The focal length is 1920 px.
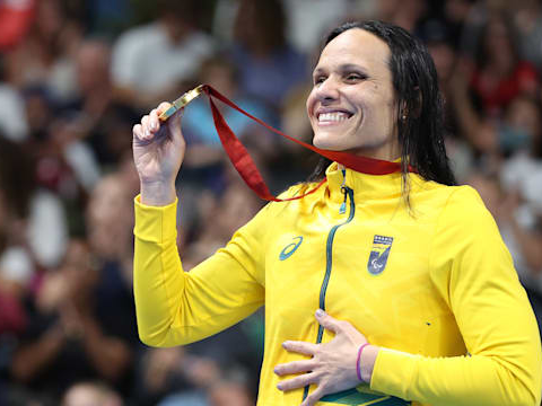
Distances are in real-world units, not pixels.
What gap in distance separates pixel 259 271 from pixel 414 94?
651 mm

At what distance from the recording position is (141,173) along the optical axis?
4911 mm

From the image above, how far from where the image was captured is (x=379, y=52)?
4832 mm

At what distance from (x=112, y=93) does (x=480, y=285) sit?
10.2 m

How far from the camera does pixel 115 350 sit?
11088 mm

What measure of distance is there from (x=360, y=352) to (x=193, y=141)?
28.8 ft

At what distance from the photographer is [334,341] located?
446 cm

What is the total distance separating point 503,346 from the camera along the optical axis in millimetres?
4191

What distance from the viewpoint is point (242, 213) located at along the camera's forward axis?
38.3 ft

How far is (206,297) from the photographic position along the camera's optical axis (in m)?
5.11

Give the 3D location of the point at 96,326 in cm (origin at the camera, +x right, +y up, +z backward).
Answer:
(-102, -73, -1124)

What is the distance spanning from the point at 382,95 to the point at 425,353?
71 centimetres

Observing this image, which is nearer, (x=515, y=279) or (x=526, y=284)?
(x=515, y=279)

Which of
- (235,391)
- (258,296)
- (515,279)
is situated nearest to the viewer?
(515,279)

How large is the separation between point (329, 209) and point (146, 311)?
55 centimetres

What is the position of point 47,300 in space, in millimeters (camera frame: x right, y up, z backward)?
(-1362, -597, -11706)

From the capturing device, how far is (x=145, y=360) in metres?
11.0

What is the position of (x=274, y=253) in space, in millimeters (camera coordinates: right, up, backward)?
(10, -129, -4906)

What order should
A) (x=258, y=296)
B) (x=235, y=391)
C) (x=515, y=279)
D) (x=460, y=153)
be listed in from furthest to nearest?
1. (x=460, y=153)
2. (x=235, y=391)
3. (x=258, y=296)
4. (x=515, y=279)

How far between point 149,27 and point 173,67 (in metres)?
0.78

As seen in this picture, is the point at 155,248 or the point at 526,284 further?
the point at 526,284

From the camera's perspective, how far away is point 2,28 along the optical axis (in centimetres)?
1574

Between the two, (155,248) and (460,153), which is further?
(460,153)
